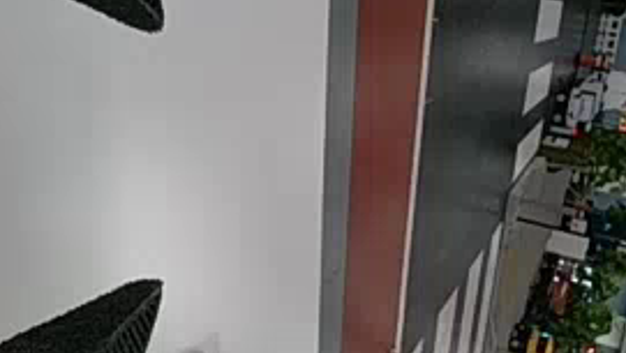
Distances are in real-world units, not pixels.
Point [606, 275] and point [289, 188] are 11.5 metres apart.
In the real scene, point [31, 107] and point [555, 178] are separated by 9.6 metres, point to point.
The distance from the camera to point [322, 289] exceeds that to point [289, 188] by 2.0 metres.
